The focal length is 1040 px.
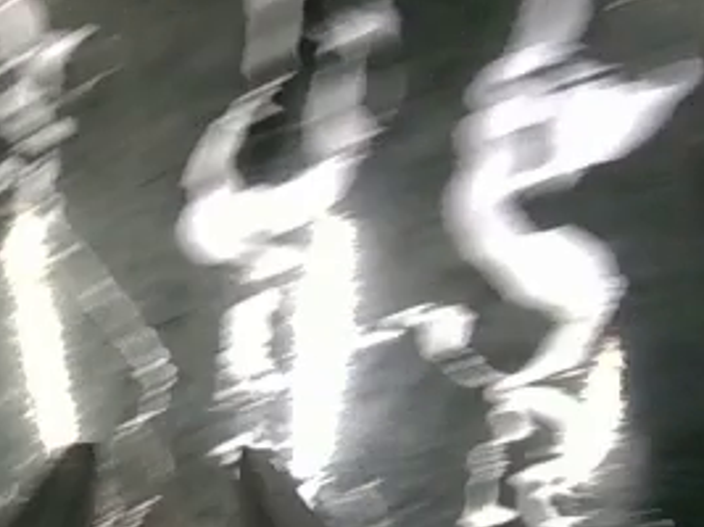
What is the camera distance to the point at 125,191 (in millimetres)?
154

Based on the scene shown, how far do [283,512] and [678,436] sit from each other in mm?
105

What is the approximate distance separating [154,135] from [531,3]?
53mm

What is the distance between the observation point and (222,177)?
153 millimetres

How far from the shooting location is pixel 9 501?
8.46 inches

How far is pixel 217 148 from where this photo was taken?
0.149 metres

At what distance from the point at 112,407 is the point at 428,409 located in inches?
2.31

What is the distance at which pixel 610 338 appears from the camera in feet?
0.582

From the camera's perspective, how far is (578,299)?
0.171 meters

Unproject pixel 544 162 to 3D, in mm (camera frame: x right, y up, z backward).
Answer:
(26, 14, -152)

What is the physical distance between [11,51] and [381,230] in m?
0.060

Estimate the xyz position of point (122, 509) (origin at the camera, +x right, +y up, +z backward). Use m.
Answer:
(-0.049, -0.053, -0.215)

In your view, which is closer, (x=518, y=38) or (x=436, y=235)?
(x=518, y=38)

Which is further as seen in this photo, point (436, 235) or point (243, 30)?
point (436, 235)

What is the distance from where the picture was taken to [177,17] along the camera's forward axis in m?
0.134

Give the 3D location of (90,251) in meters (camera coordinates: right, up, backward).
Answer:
(-0.042, 0.002, -0.163)

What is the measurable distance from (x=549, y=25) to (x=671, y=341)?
6.5 centimetres

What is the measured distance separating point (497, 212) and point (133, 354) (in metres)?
0.068

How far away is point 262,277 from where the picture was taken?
16.7 centimetres

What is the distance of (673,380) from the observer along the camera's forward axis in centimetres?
18.4
